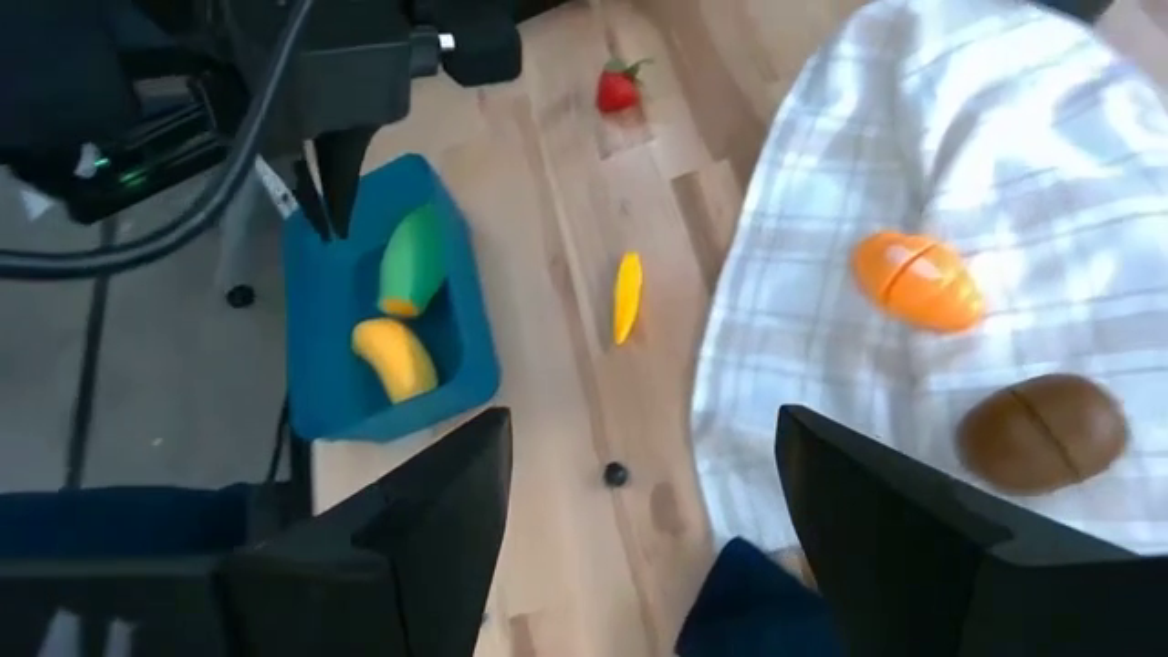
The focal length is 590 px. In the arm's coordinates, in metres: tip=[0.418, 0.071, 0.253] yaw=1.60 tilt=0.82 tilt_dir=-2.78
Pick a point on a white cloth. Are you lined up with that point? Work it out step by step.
White cloth: pixel (895, 165)
Spot straight below the gripper: (763, 533)
Offset right in the picture ≈ 0.105 m
Offset up in the picture ≈ 0.221 m
Picture right, in the arm's axes = (cos(yaw), sin(yaw)) = (cos(1.60), sin(1.60)) = (-0.029, 1.000)
Picture up, in the arm's axes = (-sin(yaw), cos(yaw)) = (-1.000, -0.029)
Move = offset right × picture right + offset up × picture up = 0.105 × (-0.029, 1.000) + 0.221 × (-1.000, -0.029) = (-0.224, 0.099) m
Target = tip + move = (0.418, 0.071) + (-0.224, 0.099) = (0.194, 0.170) m
Length of the move = √((-0.224)² + 0.099²) = 0.245 m
Lined up (within 0.02 m)? 0.245 ≥ 0.02, so no
